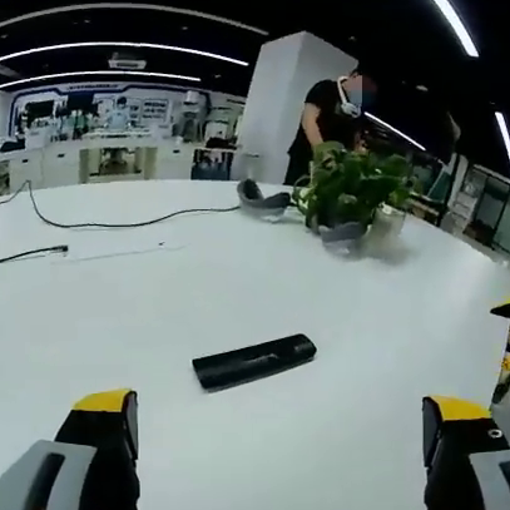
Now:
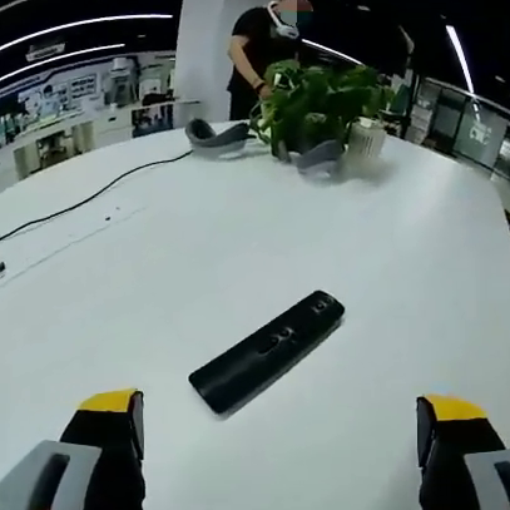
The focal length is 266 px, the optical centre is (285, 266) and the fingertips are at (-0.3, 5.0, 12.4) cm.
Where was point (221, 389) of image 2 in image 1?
[211, 377]
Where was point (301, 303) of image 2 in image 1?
[285, 339]
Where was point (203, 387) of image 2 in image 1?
[200, 371]
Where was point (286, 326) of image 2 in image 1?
[270, 351]
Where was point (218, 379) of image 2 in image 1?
[212, 369]
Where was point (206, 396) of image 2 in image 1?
[200, 376]
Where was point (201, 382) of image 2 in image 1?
[199, 367]
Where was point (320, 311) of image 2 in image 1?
[298, 347]
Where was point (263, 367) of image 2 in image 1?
[245, 370]
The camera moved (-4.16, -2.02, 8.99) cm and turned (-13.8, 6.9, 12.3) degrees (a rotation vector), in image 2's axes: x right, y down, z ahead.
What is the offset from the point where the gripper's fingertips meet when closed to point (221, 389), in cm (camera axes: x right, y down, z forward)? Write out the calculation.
In image 1: (211, 377)
Lens distortion: large, but it mostly cancels out here
Without the rotation = (211, 377) rotated by (13.8, -6.9, -12.3) degrees = (200, 326)
Parallax in y = 326 − 389 = -63 px
Pixels from centre = 326 − 266 = 60 px
Depth = (focal length × move down − pixels from centre × move ahead) / parallax = (266 × (-2.02) − 60 × 8.99) / (-63) = (-537.32 − 539.4) / (-63) = -1076.72 / (-63) = 17.1 cm
Right of the camera ≈ -4.6 cm
Down from the camera ≈ 8.8 cm
From the fingertips = (right, down, depth) − fingertips = (-4.6, 8.8, 17.1) − (-0.3, 5.0, 12.4) = (-4.3, 3.8, 4.7) cm
Between the fingers? no
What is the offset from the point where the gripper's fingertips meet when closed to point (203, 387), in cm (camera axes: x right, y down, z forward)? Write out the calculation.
In image 1: (200, 371)
Lens distortion: large, but it mostly cancels out here
Without the rotation = (200, 371) rotated by (13.8, -6.9, -12.3) degrees = (188, 323)
Parallax in y = 323 − 387 = -64 px
Pixels from centre = 323 − 266 = 57 px
Depth = (focal length × move down − pixels from centre × move ahead) / parallax = (266 × (-2.02) − 57 × 8.99) / (-64) = (-537.32 − 512.43) / (-64) = -1049.75 / (-64) = 16.4 cm
Right of the camera ≈ -5.7 cm
Down from the camera ≈ 8.4 cm
From the fingertips = (right, down, depth) − fingertips = (-5.7, 8.4, 16.4) − (-0.3, 5.0, 12.4) = (-5.4, 3.4, 4.0) cm
Between the fingers? no
